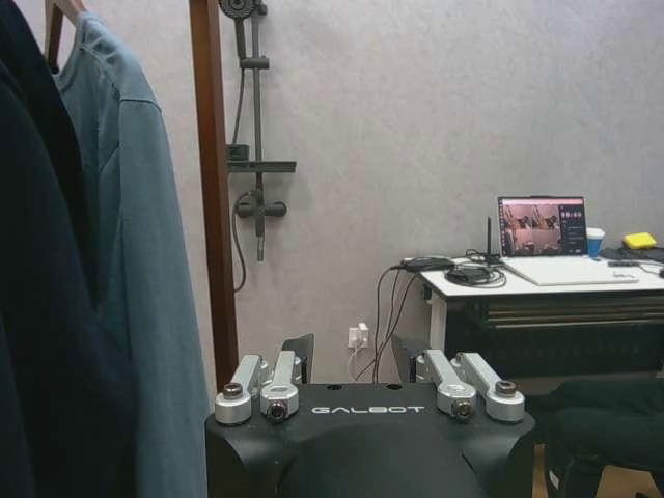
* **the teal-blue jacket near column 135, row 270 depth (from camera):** 1.1 ft.
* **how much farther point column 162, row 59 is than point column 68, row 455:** 3.9 ft.
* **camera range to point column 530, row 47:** 5.2 ft.
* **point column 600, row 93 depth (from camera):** 5.4 ft.
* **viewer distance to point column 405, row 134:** 5.2 ft.
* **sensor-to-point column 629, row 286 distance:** 4.1 ft.
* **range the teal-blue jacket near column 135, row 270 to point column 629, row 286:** 4.7 ft.
